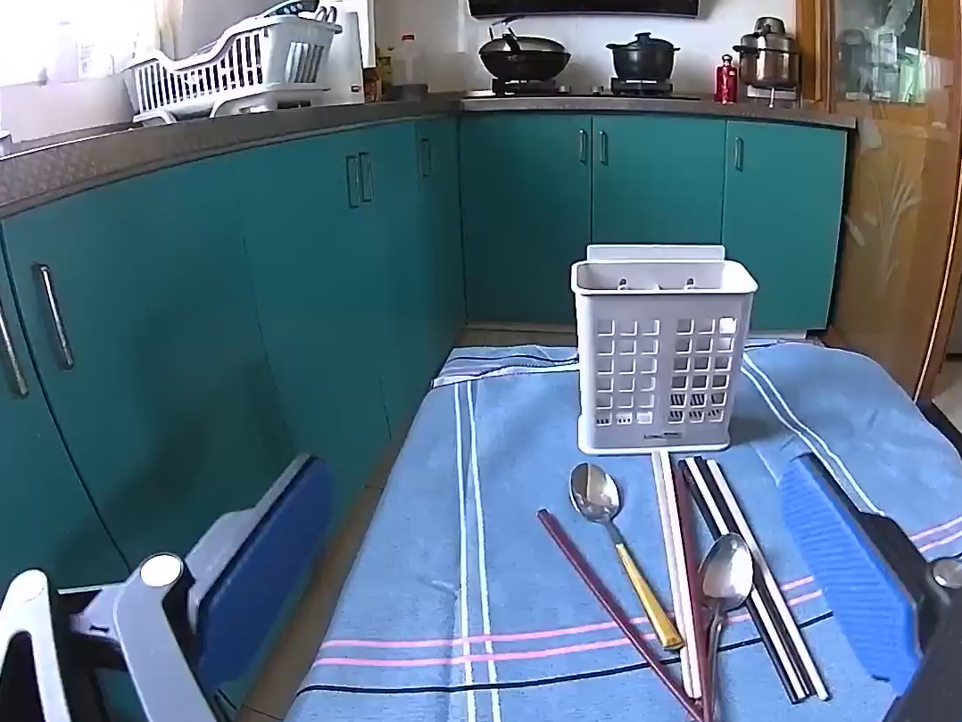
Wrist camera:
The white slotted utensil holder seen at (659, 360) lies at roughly 43.4 centimeters from the camera.
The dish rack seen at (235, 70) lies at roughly 78.9 centimeters from the camera.
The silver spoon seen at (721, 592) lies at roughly 30.7 centimeters from the camera.
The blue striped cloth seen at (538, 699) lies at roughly 24.7 centimeters from the camera.
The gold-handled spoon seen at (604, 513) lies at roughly 39.2 centimeters from the camera.
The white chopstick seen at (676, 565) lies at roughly 34.0 centimeters from the camera.
